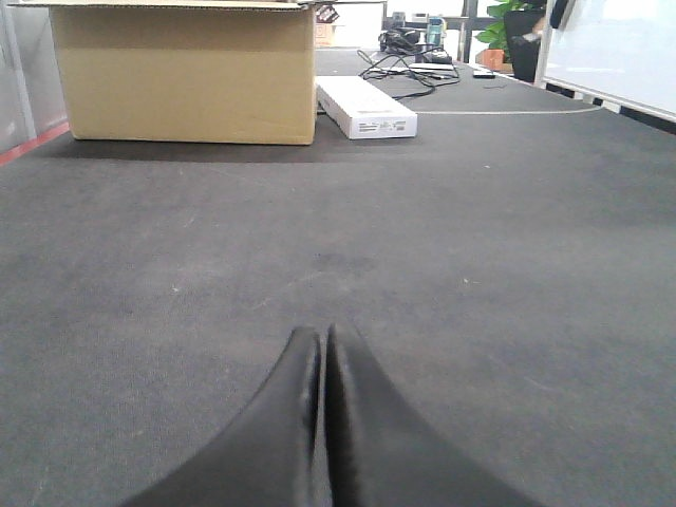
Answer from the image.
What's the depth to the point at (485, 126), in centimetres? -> 119.3 cm
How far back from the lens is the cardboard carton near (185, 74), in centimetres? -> 95.2 cm
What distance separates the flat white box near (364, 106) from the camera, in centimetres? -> 114.1 cm
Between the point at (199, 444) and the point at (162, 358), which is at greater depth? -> the point at (162, 358)
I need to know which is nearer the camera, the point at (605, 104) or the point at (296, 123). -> the point at (296, 123)
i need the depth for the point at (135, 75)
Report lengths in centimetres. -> 95.3 cm
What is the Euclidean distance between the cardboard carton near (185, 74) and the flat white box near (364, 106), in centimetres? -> 39.1 cm
